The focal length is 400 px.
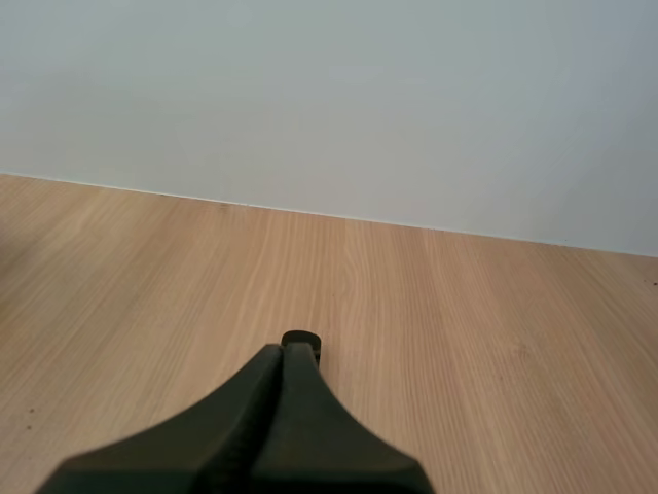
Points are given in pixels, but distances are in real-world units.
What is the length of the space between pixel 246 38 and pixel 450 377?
0.315 meters

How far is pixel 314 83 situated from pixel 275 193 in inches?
4.72

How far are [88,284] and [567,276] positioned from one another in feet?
1.414

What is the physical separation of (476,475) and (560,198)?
0.996ft

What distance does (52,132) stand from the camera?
394 millimetres

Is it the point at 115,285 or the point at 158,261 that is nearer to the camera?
the point at 115,285

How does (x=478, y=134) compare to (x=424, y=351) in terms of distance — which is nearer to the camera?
(x=424, y=351)

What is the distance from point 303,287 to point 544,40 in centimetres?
28.5

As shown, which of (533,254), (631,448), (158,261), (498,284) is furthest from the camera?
(533,254)

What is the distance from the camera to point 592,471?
0.761 feet

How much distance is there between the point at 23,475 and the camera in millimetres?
194

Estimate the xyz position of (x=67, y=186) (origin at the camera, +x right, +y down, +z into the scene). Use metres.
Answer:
(-0.279, -0.068, 0.417)

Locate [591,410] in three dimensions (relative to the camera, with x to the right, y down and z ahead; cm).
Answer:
(17.6, 10.8, 26.7)

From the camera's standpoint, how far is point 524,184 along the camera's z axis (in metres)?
0.402

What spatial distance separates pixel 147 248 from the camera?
1.150 feet

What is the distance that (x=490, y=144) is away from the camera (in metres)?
0.379

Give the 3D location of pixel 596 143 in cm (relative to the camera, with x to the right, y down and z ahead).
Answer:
(25.2, -10.2, 37.5)

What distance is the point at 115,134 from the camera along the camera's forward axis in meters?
0.392

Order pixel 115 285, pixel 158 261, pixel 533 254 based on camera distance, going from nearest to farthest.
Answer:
pixel 115 285
pixel 158 261
pixel 533 254

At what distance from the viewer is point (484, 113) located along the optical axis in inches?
14.28

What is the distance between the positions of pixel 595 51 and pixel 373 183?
0.713ft

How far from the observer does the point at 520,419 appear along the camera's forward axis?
0.835 feet

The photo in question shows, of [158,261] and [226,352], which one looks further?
[158,261]
